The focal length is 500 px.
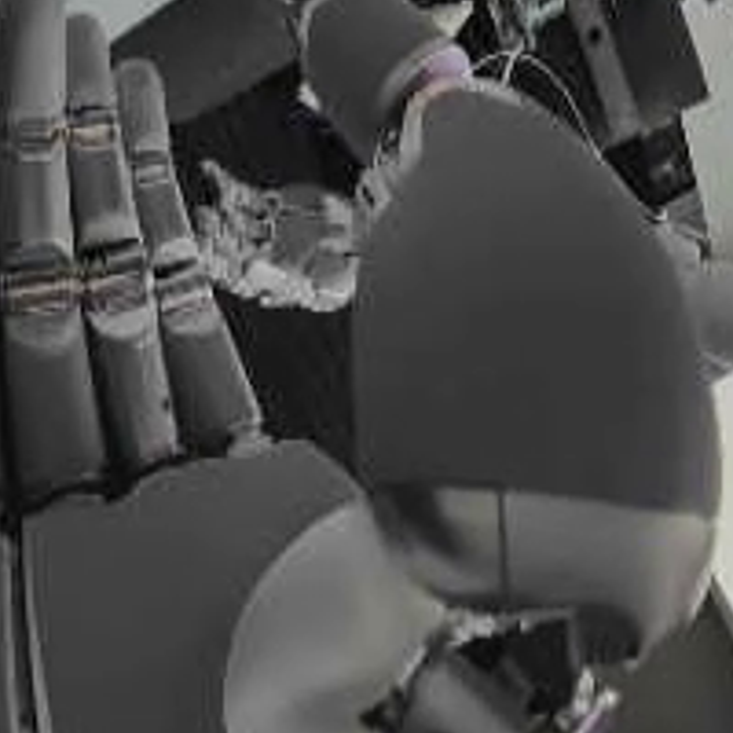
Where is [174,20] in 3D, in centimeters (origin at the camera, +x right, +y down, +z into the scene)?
(-16.3, -23.3, 34.9)

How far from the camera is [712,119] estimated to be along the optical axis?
8.833 feet

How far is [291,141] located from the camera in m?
1.98

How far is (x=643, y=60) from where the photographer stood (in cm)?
109.0

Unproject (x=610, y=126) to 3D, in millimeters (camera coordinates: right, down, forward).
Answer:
(656, -450, 1152)

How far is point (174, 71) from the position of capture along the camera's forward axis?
46.6 centimetres

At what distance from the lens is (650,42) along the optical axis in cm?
107.6

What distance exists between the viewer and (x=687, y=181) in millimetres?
3002

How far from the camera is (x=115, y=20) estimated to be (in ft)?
0.94

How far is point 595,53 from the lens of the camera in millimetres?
1091

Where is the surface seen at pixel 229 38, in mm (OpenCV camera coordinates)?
(-144, -278, 457)

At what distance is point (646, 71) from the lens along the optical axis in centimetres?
109.5
